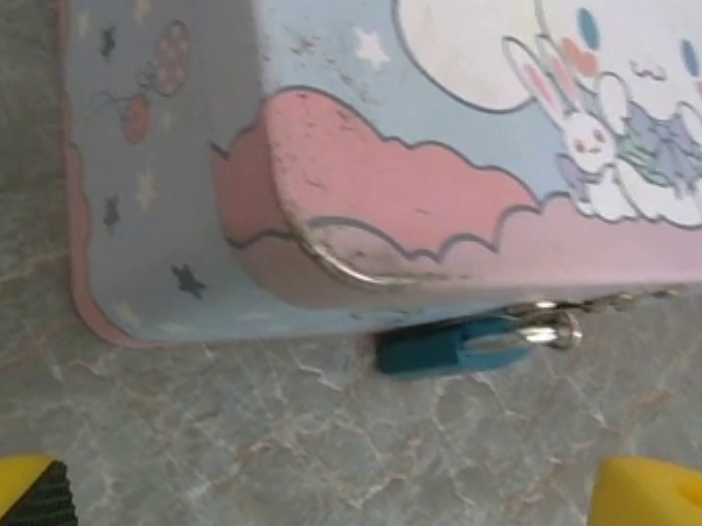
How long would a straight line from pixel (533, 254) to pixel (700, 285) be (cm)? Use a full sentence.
Pixel (533, 254) and pixel (700, 285) are 5.1 cm apart.
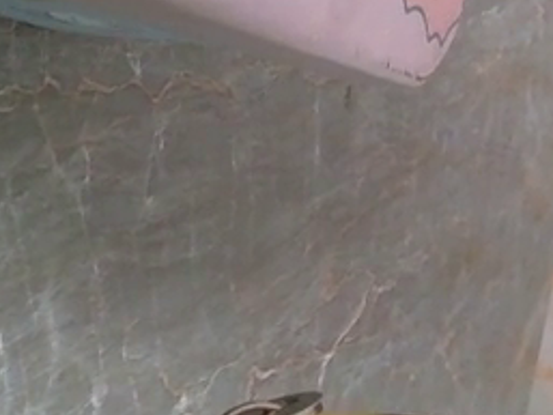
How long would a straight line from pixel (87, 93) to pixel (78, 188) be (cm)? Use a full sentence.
Pixel (87, 93) and pixel (78, 188) are 2.0 cm apart.
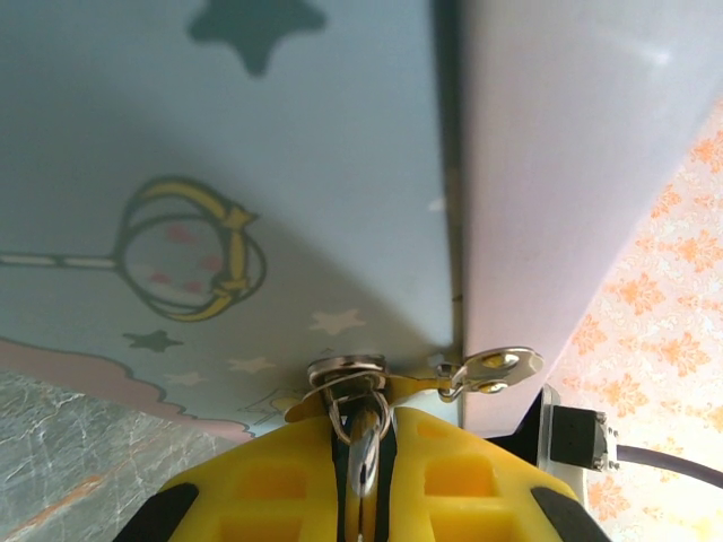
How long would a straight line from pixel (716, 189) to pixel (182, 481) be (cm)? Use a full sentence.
Pixel (716, 189) and pixel (182, 481) are 76.2 cm apart.
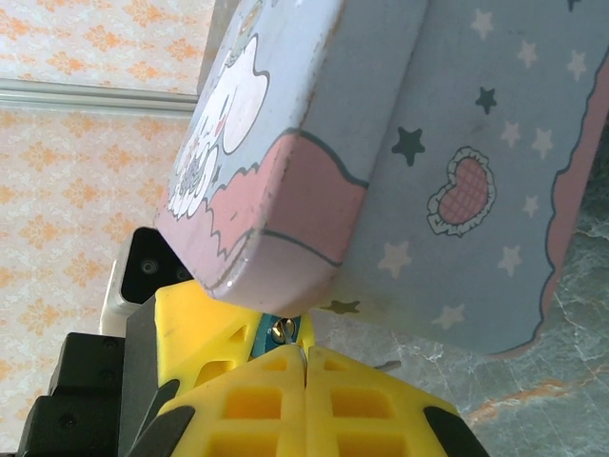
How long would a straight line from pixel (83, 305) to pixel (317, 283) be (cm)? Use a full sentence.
Pixel (83, 305) and pixel (317, 283) are 69.1 cm apart.
